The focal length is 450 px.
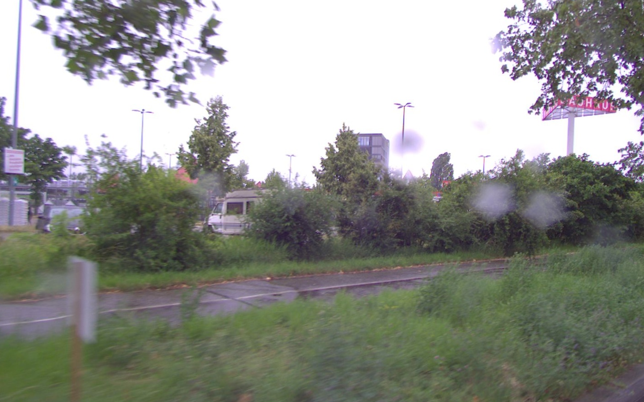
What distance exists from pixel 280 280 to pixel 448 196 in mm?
10872

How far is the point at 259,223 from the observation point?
13.0 metres

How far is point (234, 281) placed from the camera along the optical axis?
10.0m

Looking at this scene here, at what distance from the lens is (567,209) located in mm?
24773

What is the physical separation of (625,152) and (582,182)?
9.78 ft

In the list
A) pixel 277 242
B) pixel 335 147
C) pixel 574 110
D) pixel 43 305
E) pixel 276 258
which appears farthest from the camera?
pixel 574 110

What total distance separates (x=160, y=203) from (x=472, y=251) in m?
11.5

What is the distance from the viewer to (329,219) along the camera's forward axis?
13.2 meters

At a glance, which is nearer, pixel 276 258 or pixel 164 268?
pixel 164 268

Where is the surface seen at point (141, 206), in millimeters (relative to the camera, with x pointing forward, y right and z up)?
(10243, -4021, -123)

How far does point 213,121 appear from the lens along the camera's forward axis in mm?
20056

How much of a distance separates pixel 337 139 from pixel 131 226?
15.8 m

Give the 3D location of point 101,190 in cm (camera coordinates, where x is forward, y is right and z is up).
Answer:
(1077, -517, 23)

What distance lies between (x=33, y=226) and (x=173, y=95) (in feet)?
27.0

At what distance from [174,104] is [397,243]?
11.0m

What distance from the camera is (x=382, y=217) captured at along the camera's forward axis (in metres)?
14.6

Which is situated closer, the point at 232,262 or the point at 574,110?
the point at 232,262

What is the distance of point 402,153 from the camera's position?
44693mm

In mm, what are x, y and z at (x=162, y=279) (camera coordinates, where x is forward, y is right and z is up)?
(9251, -3229, -1545)

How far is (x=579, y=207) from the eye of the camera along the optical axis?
23.9 m

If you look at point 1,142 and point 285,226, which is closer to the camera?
point 285,226

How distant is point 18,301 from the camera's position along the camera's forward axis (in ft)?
24.7

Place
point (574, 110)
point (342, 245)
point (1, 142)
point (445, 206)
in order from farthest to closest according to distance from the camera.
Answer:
point (574, 110)
point (1, 142)
point (445, 206)
point (342, 245)
